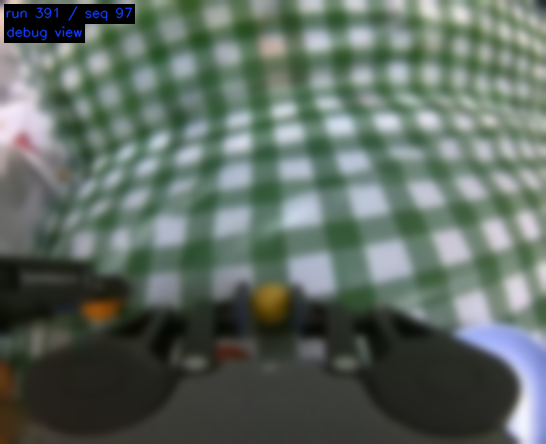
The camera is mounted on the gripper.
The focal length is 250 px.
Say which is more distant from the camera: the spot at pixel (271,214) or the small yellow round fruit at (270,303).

the spot at pixel (271,214)

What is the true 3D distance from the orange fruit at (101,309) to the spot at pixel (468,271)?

28.8 cm

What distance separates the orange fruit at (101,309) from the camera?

15.4 cm

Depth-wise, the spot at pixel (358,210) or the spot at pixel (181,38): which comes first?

the spot at pixel (358,210)

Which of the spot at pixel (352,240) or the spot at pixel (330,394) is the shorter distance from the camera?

the spot at pixel (330,394)

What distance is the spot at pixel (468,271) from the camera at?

15.9 cm

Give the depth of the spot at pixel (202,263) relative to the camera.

20.6 cm

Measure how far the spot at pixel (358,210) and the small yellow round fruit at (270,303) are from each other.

12.3 cm

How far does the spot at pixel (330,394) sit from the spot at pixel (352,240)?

16.0 cm

